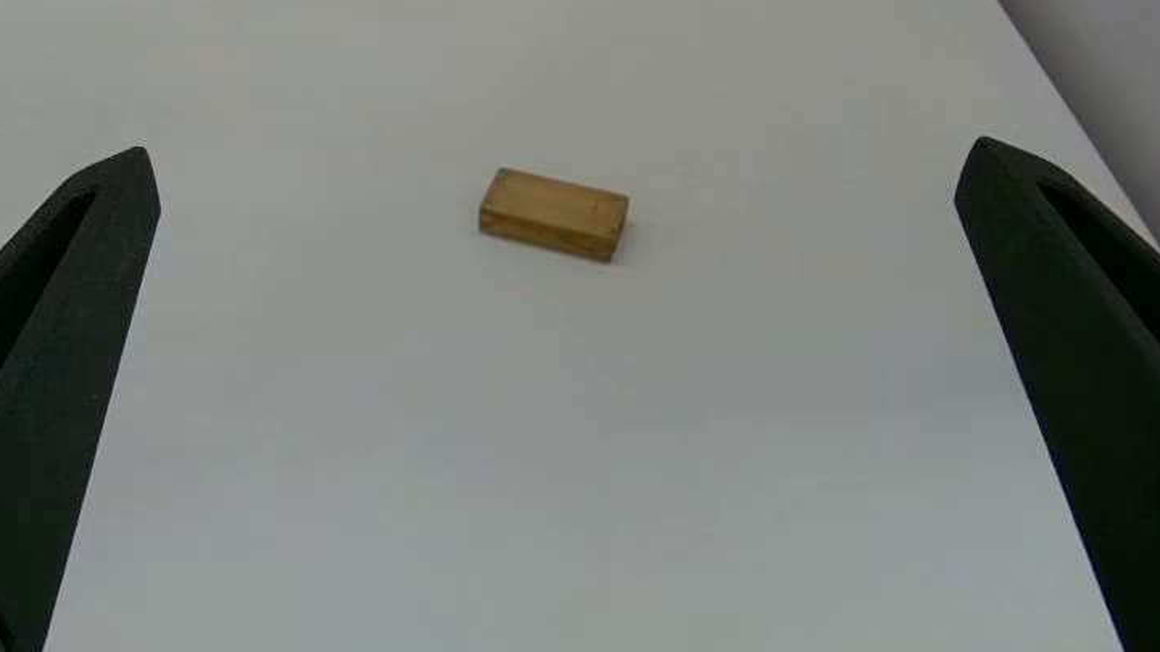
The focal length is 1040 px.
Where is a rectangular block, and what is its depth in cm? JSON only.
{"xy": [545, 211], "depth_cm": 42.8}
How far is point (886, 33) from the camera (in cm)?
55.9
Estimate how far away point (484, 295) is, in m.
0.412
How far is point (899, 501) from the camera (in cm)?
33.8
